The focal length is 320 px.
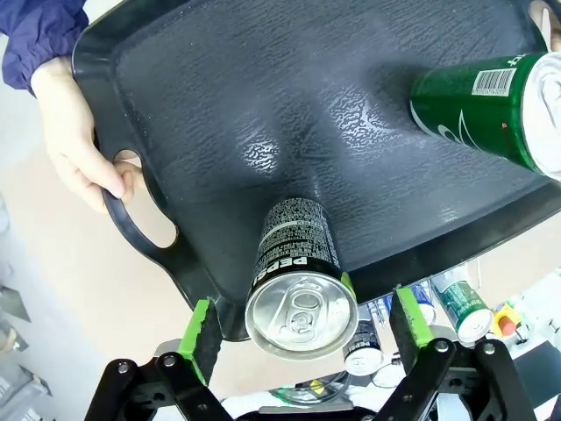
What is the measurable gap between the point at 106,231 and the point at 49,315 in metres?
2.140

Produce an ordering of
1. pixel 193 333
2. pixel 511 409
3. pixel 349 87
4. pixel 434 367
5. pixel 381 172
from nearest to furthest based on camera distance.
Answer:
pixel 511 409 → pixel 434 367 → pixel 193 333 → pixel 349 87 → pixel 381 172

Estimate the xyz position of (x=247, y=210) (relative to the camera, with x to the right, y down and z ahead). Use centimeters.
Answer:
(-3.0, -0.3, 29.3)

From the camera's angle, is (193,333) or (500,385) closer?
(500,385)

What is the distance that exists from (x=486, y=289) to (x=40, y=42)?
674 mm

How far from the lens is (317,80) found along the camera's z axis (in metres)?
0.248

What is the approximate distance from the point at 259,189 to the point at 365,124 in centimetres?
11.0

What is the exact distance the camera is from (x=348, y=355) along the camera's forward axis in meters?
0.362

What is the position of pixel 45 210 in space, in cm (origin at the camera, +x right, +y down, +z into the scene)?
(-41.8, -0.6, 45.6)

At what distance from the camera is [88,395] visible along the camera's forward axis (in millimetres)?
2220

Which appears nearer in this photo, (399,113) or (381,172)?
(399,113)

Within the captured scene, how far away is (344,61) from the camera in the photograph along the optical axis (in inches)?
9.48

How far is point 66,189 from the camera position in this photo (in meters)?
0.439

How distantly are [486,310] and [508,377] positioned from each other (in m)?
0.294

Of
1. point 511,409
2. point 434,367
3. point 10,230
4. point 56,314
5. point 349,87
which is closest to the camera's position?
point 511,409

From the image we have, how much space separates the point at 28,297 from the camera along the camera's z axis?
1.815 meters

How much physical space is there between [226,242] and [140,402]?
0.213 m

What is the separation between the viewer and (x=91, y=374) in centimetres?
207.2

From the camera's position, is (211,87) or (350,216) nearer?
(211,87)

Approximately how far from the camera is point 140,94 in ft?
0.823

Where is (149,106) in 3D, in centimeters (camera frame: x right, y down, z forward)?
(-11.6, -9.6, 25.6)

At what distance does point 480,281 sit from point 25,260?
7.889 ft

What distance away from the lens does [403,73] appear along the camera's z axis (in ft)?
0.791
